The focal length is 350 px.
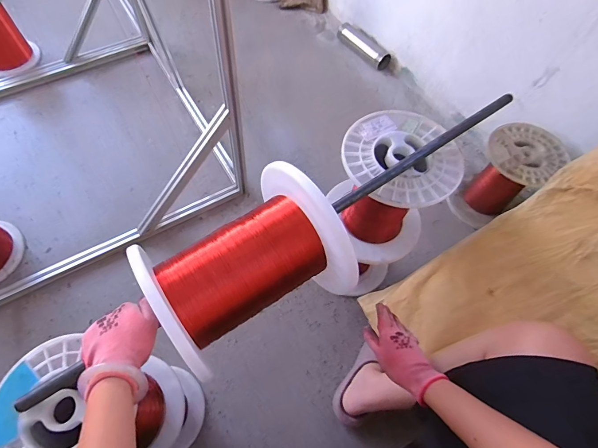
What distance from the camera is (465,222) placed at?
1058 millimetres

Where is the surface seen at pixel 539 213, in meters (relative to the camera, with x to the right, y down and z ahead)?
(0.369, -0.016, 0.580)

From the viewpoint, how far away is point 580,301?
0.56m

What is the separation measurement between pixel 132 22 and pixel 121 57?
0.19 meters

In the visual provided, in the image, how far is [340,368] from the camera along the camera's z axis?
842 millimetres

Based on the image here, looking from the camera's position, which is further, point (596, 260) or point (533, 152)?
point (533, 152)

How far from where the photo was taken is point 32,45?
127.6 cm

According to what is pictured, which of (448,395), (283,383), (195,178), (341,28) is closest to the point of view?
(448,395)

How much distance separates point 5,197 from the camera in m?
0.99

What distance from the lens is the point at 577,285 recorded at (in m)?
0.56

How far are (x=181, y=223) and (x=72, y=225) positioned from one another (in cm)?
32.2

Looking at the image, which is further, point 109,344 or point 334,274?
point 334,274

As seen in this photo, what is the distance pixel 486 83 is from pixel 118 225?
46.11 inches

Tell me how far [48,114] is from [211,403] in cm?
113.0

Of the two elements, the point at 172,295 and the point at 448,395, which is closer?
the point at 172,295

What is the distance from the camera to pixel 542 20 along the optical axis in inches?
35.40

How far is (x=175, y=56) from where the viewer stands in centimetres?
133.8

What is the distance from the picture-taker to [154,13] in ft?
4.77

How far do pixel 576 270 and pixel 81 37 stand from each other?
1.61 m

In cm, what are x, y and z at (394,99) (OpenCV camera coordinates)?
(32.9, -43.7, 127.3)

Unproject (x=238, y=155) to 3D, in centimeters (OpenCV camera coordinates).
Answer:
(-16.4, -18.1, 92.1)

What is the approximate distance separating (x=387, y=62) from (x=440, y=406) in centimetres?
120.2

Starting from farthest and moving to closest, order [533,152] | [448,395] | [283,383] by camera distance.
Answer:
[533,152] > [283,383] > [448,395]
